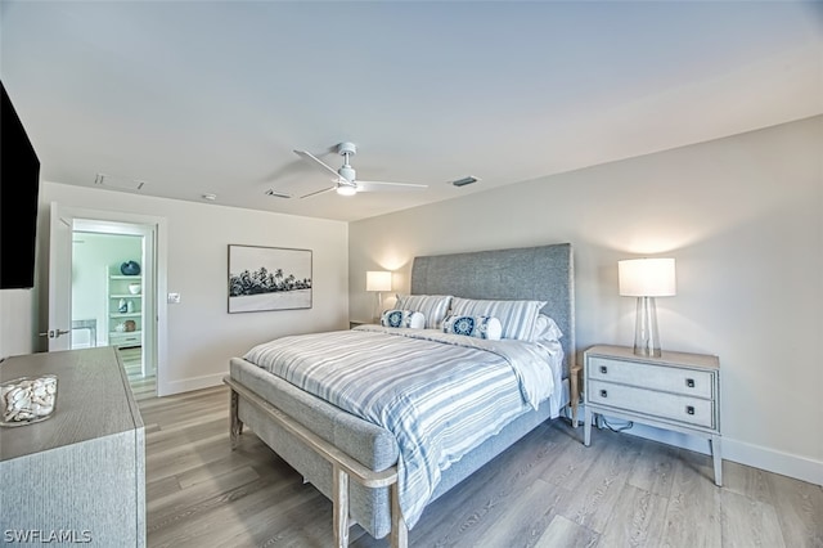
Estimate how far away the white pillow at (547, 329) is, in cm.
329.3
